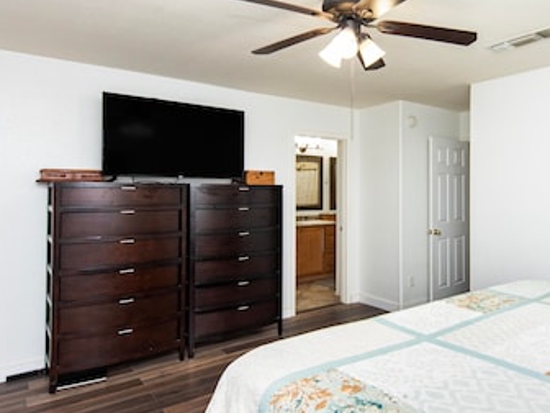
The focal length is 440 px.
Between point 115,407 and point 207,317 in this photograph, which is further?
point 207,317

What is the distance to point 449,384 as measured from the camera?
1.35m

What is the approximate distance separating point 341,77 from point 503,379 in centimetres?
291

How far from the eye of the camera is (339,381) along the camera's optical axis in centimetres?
143

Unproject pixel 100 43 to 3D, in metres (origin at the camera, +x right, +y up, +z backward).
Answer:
(-1.12, 1.11, -3.25)

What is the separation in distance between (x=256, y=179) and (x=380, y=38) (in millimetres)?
1977

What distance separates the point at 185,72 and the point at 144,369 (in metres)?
2.34

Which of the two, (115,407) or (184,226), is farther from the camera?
(184,226)

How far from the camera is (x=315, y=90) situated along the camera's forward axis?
14.1ft

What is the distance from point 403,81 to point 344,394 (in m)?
3.04

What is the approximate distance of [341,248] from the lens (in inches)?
207

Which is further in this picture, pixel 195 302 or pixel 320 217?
pixel 320 217

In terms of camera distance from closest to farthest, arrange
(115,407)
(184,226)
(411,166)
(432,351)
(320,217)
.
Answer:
(432,351), (115,407), (184,226), (411,166), (320,217)

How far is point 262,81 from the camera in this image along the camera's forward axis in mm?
4017

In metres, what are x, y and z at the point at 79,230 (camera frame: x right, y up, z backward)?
(-1.27, -0.15, -3.41)

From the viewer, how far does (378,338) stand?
1787 millimetres

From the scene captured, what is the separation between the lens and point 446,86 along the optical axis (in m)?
3.81

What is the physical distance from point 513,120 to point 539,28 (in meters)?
1.15

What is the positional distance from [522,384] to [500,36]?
2.15 metres

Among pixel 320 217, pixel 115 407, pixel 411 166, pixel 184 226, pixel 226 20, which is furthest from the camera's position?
pixel 320 217

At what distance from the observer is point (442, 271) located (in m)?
4.88

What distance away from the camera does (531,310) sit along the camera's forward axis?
2.01 m

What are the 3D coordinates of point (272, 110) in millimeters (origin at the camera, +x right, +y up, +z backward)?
(11, 1000, -4652)
